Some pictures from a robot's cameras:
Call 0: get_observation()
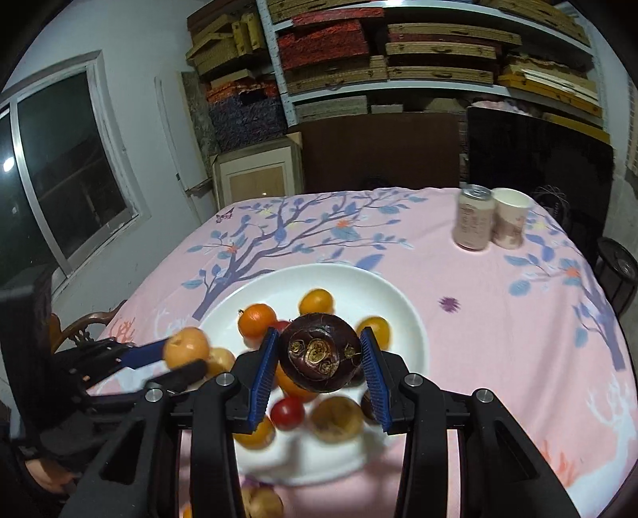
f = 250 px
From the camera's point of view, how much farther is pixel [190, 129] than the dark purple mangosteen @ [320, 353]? About 111.7 centimetres.
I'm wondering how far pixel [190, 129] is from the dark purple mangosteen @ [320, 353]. 168.7 centimetres or so.
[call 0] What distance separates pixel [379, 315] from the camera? Its depth is about 26.2 centimetres.
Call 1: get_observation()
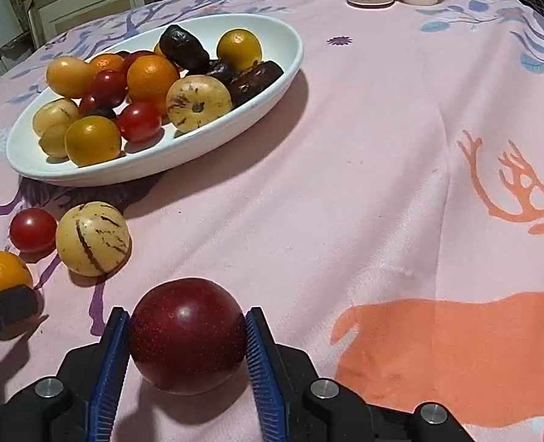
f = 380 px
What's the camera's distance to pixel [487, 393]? Its depth is about 11.4 centimetres.
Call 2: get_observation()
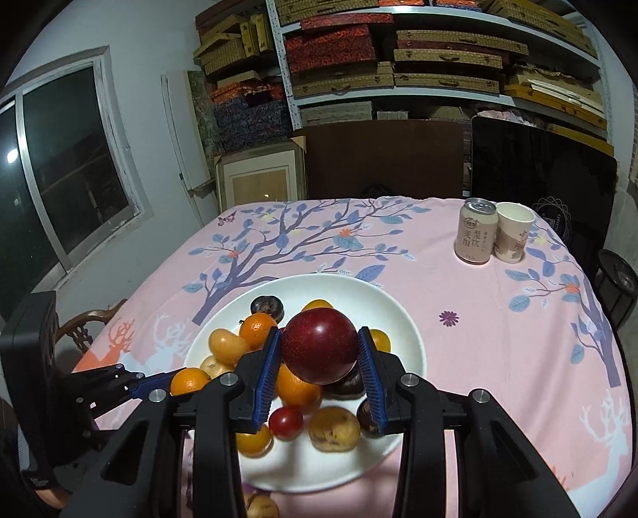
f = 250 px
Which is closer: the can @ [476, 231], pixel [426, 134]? That's the can @ [476, 231].
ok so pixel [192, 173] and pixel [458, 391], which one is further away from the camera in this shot pixel [192, 173]
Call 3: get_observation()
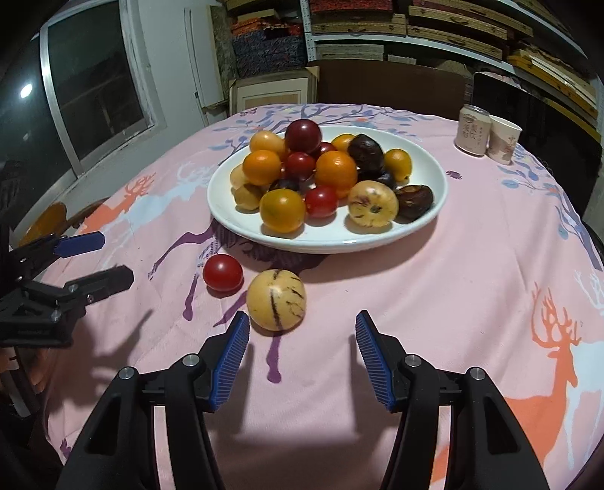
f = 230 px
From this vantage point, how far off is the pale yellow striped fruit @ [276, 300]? 13.5 centimetres or so.
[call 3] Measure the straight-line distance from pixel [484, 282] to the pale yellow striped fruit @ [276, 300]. Looks like 16.5 centimetres.
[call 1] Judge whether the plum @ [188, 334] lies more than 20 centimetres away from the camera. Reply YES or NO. NO
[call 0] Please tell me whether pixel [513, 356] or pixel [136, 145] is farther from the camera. That's pixel [136, 145].
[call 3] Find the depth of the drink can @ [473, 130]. 28.2 centimetres.
